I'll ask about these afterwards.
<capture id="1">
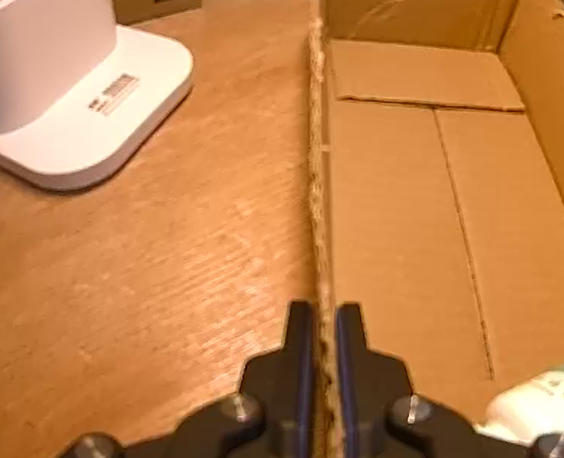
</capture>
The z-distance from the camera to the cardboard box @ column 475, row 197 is 187 millimeters.
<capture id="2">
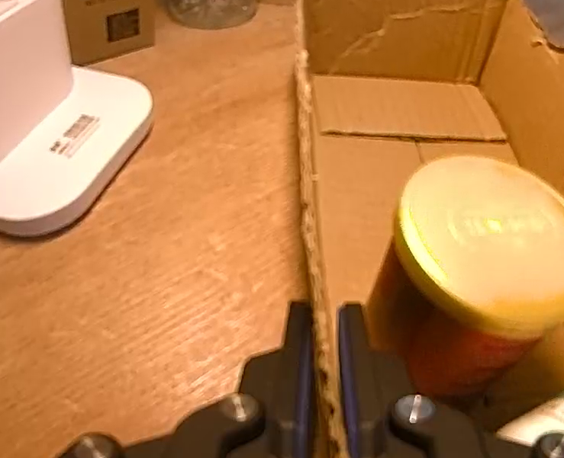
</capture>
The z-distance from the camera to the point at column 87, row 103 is 206 millimeters.
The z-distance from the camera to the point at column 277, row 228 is 186 millimeters.
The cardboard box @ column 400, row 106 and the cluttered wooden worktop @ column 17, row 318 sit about 209 millimeters from each other.
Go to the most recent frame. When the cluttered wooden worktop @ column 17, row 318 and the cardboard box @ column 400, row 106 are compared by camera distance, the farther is the cardboard box.
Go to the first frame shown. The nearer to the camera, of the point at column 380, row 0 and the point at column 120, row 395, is the point at column 120, row 395.
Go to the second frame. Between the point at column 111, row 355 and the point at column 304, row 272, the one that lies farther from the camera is the point at column 304, row 272.
